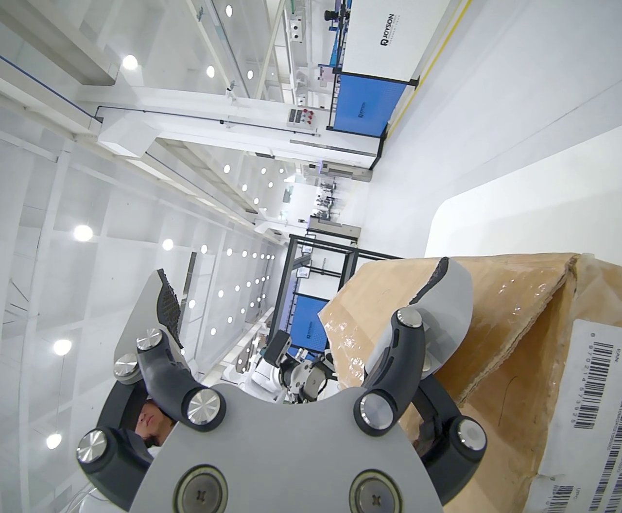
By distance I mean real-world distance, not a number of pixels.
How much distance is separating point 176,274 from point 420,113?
16.023ft

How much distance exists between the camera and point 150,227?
4.14m

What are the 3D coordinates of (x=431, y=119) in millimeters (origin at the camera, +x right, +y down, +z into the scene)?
(1305, -1268, 2169)

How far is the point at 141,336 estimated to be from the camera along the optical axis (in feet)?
0.27

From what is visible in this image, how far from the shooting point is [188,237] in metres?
4.91

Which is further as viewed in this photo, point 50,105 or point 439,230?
point 50,105

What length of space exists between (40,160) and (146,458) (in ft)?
14.27

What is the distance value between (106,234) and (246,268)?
328.0 cm

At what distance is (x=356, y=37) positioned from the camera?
102.61 inches

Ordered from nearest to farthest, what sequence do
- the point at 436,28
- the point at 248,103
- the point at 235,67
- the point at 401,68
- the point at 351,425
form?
the point at 351,425 < the point at 436,28 < the point at 401,68 < the point at 248,103 < the point at 235,67

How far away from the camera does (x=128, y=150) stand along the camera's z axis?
3.20 m

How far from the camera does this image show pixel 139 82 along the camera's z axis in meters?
3.26

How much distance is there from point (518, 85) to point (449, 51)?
4.325 feet

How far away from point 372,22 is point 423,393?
3560 mm

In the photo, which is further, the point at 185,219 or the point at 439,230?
the point at 185,219

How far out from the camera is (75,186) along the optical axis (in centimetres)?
313.0

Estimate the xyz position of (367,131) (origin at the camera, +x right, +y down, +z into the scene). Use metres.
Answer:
(1.226, -2.082, 4.052)

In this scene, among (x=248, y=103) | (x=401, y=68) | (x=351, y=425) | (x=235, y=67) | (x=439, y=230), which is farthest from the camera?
(x=235, y=67)

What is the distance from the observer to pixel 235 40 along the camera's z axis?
4.13 meters

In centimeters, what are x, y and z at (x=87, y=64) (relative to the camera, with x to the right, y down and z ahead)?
(-265.6, -234.4, 269.6)

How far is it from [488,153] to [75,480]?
6.38m

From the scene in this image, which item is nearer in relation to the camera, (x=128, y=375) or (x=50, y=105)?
(x=128, y=375)

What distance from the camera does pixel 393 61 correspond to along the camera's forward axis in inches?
109.80
